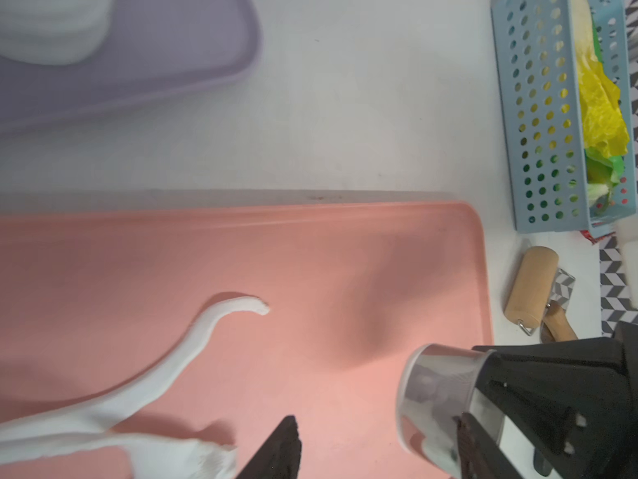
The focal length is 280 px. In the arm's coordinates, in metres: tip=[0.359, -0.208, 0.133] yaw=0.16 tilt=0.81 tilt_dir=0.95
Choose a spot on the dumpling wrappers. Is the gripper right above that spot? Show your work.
Dumpling wrappers: pixel (31, 32)
Spot straight below the gripper: (257, 348)
Error right in the picture ≈ -0.103 m
Error up in the picture ≈ 0.140 m
Picture right, in the arm's axes = (cos(yaw), sin(yaw)) = (cos(0.16), sin(0.16)) = (0.987, 0.159)
Picture up, in the arm's axes = (-sin(yaw), cos(yaw)) = (-0.159, 0.987)
Move = error right · picture right + error up · picture up = -0.103 · (0.987, 0.159) + 0.140 · (-0.159, 0.987) = (-0.124, 0.122) m
Goal = tip + move = (0.359, -0.208) + (-0.124, 0.122) = (0.235, -0.086) m
Length of the move = √((-0.124)² + 0.122²) = 0.174 m
Lined up (within 0.02 m)? 0.174 ≥ 0.02, so no
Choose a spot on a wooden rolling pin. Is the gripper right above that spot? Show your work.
Wooden rolling pin: pixel (532, 286)
Spot straight below the gripper: (257, 348)
Error right in the picture ≈ 0.317 m
Error up in the picture ≈ 0.033 m
Picture right, in the arm's axes = (cos(yaw), sin(yaw)) = (cos(0.16), sin(0.16)) = (0.987, 0.159)
Picture up, in the arm's axes = (-sin(yaw), cos(yaw)) = (-0.159, 0.987)
Move = error right · picture right + error up · picture up = 0.317 · (0.987, 0.159) + 0.033 · (-0.159, 0.987) = (0.308, 0.083) m
Goal = tip + move = (0.359, -0.208) + (0.308, 0.083) = (0.667, -0.125) m
Length of the move = √(0.308² + 0.083²) = 0.319 m
Lined up (within 0.02 m)? 0.319 ≥ 0.02, so no
